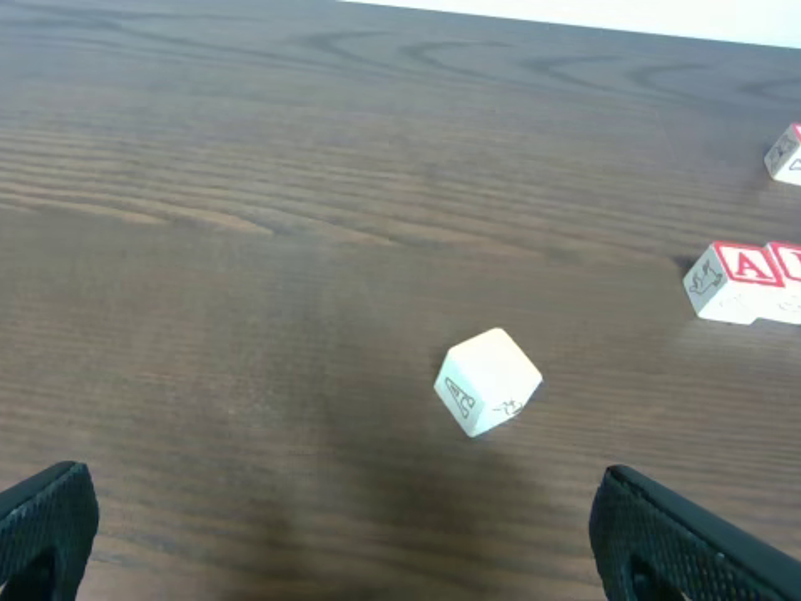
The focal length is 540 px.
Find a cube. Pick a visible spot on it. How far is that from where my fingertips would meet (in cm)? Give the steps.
Where the fingertips would meet: pixel (334, 493), depth: about 9.5 cm
Cube: pixel (733, 284), depth: about 27.5 cm
Forward = object depth - fingertip depth = 27.5 - 9.5 = 18.0 cm
Right of the fingertips: about 20.3 cm
Down from the fingertips: about -4.2 cm
Total distance = sqrt(forward^2 + right^2 + down^2) = sqrt(18.0^2 + 20.3^2 + (-4.2)^2) = 27.5 cm
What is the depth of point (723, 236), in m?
0.34
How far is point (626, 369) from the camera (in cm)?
26.8
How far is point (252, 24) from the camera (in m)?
0.48
